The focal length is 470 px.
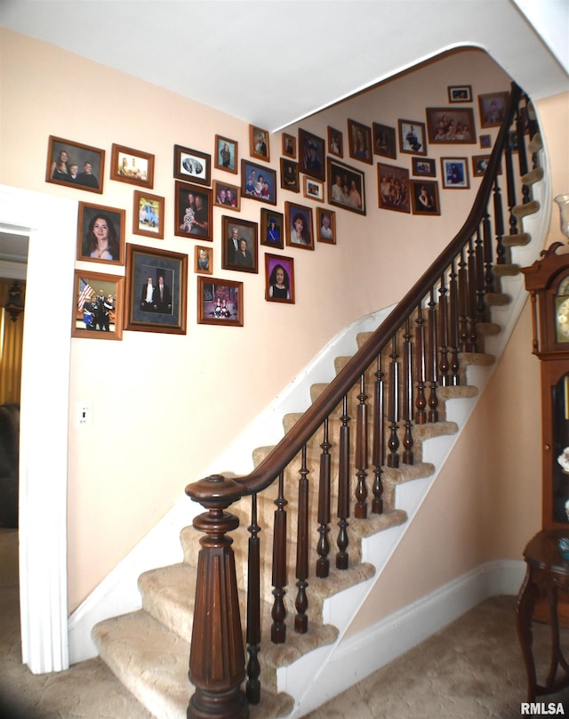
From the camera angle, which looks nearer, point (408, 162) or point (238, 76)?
point (238, 76)

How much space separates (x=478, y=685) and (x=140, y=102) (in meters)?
3.09

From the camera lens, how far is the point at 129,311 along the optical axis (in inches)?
91.3

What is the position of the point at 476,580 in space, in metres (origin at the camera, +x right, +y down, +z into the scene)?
(1.07, 1.24, 2.63)

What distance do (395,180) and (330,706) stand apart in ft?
11.1

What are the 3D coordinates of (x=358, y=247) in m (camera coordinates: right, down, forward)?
(0.54, -0.81, 3.43)

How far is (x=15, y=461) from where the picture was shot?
14.7ft

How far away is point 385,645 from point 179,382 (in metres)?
1.57

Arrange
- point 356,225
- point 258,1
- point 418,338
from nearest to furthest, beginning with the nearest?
point 258,1 < point 418,338 < point 356,225

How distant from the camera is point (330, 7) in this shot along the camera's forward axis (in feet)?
6.20

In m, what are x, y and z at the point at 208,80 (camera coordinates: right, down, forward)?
(-0.39, -1.44, 2.44)

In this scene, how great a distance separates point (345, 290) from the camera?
3.33 metres

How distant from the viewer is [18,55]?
206 centimetres

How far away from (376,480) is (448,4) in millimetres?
1968

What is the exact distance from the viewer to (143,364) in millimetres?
2363

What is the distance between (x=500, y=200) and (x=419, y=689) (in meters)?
2.77

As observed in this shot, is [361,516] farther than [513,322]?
No

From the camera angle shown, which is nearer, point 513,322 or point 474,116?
point 513,322

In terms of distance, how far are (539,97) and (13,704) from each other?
3.58 meters

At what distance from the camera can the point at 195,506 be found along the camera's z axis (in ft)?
8.09

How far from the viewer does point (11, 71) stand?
6.70 feet

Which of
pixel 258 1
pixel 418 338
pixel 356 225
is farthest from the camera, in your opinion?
pixel 356 225

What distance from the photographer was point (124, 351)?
7.55ft
